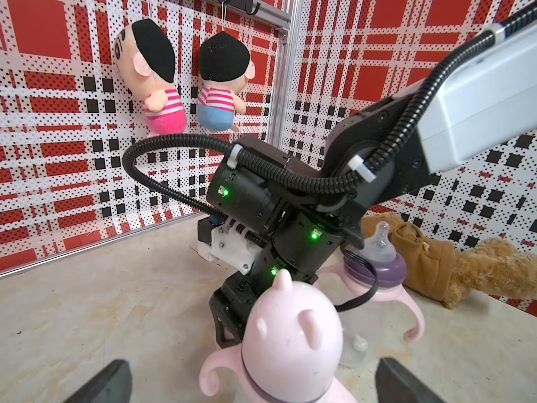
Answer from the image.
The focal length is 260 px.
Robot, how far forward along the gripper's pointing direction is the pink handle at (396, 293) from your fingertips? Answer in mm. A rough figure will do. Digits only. 163
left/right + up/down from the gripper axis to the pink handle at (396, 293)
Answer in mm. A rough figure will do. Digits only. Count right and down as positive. [+162, +104]
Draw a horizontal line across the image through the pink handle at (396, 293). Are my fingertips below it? yes
